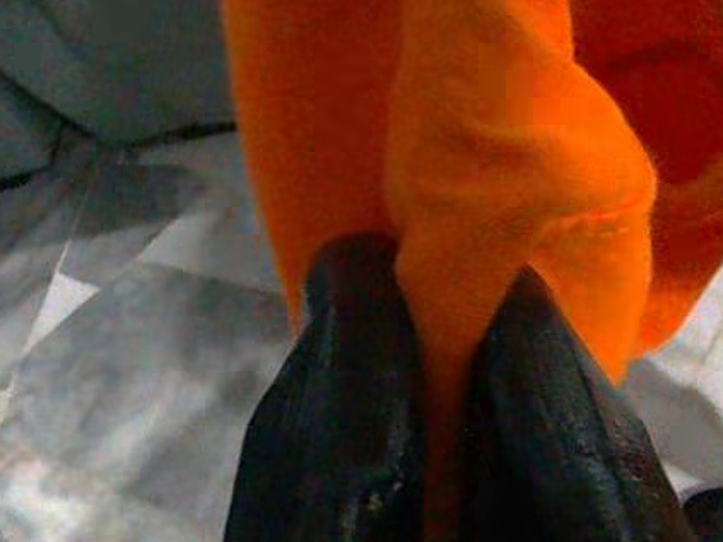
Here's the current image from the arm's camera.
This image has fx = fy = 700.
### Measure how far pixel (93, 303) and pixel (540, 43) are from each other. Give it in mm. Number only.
1030

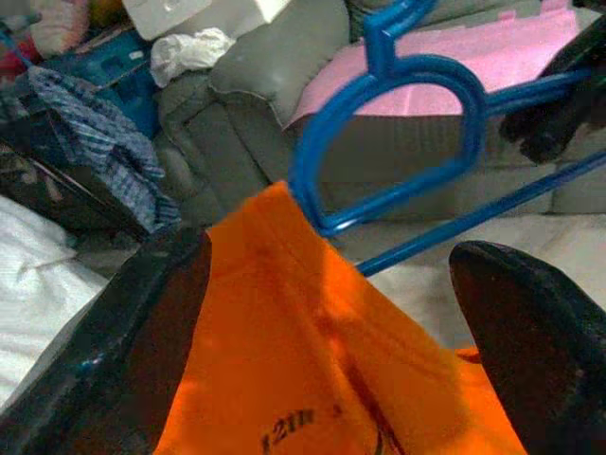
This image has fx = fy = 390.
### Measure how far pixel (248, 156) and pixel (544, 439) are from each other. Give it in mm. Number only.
1056

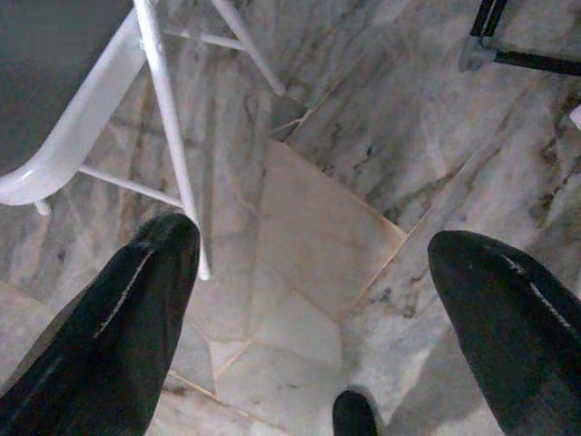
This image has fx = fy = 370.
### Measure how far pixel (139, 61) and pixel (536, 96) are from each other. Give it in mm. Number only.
680

